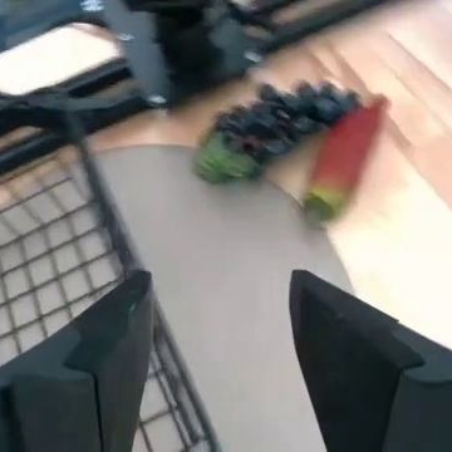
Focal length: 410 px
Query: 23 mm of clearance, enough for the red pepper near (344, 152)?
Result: No.
